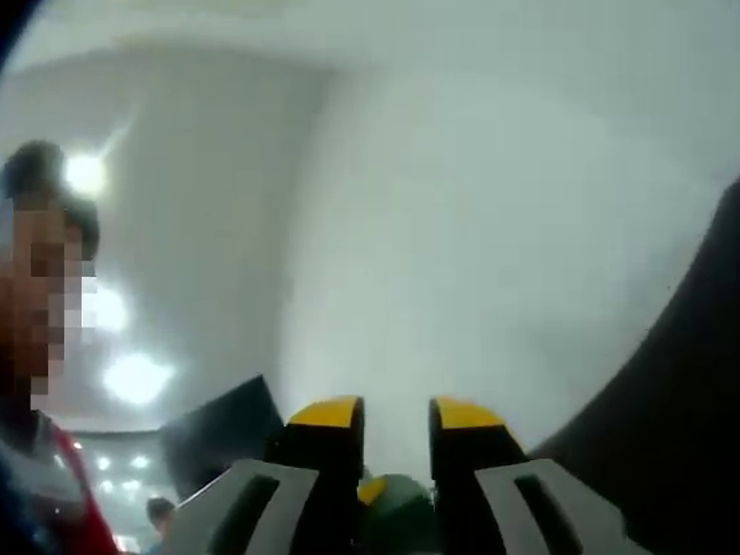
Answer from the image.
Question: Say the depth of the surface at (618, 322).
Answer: 39.7 centimeters.

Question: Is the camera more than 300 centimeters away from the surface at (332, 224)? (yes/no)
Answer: No.

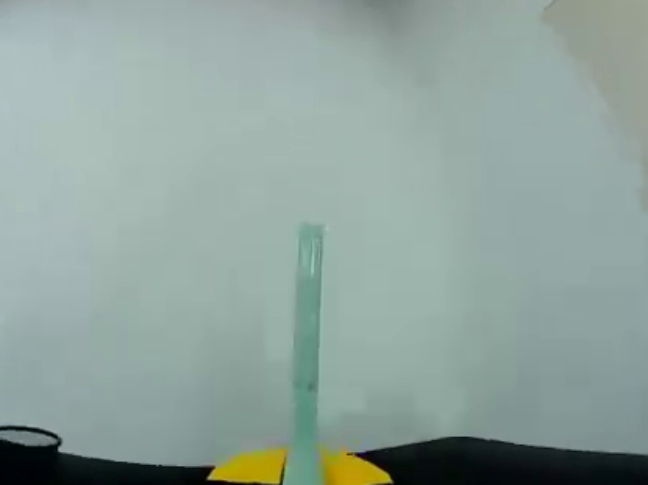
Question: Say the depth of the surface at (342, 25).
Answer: 98.0 centimeters.

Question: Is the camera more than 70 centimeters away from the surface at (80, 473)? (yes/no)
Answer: No.

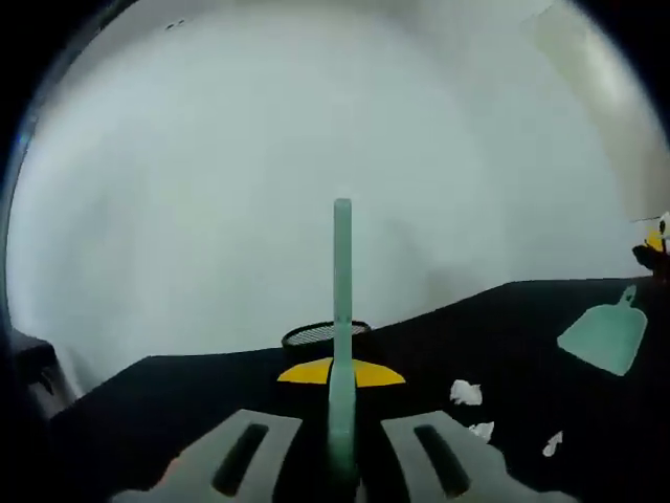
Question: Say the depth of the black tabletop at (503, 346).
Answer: 24.7 centimeters.

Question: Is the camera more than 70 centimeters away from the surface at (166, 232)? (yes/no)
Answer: No.

